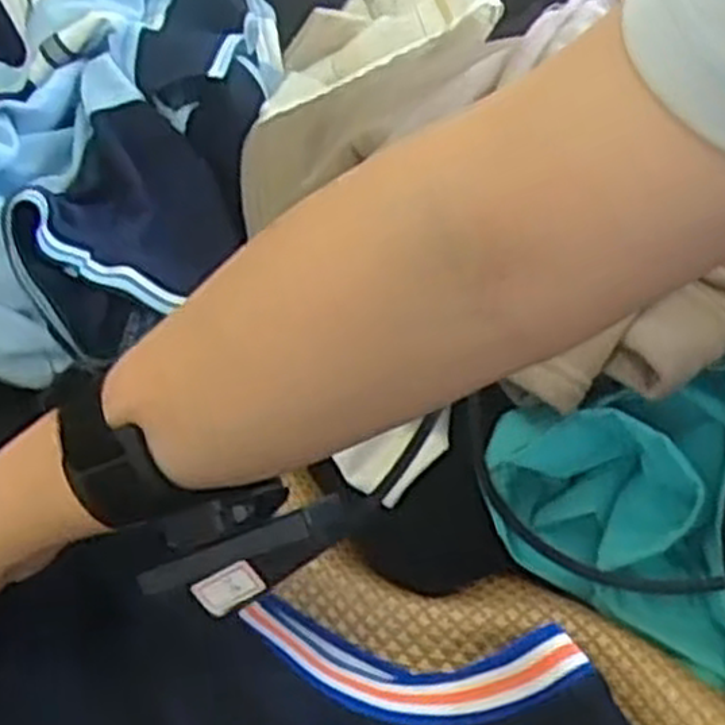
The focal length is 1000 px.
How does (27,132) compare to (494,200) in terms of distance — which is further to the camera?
(27,132)

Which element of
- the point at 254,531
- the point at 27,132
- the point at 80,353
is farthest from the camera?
the point at 27,132

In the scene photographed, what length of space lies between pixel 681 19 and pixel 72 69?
46.6 centimetres

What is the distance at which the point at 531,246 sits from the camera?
0.249m

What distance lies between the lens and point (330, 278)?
269 mm

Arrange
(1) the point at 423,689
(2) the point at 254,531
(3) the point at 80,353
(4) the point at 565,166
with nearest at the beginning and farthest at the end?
(4) the point at 565,166, (2) the point at 254,531, (1) the point at 423,689, (3) the point at 80,353

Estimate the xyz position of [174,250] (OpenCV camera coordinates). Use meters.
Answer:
(-0.102, -0.061, 0.551)

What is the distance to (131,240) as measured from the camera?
549 millimetres

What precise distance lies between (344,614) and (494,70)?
24.6 cm

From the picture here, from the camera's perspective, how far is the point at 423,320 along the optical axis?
0.272 m

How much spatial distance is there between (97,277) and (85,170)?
78 millimetres

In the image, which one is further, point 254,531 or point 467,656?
point 467,656

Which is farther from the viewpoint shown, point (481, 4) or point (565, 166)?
point (481, 4)

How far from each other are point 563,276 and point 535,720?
7.36 inches

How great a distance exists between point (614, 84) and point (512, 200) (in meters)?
0.037

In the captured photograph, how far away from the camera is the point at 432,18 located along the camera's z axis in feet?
1.921

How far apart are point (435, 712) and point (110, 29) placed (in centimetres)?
42.9

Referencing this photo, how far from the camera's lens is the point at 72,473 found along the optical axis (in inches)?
13.16

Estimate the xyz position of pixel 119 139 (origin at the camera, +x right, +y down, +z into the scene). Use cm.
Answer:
(-13.7, -12.7, 57.1)

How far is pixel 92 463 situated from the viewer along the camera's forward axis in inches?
12.92

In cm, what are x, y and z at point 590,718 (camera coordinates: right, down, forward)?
(7.9, 12.3, 35.3)

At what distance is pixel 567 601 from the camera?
405 millimetres

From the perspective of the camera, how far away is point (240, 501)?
1.139 ft
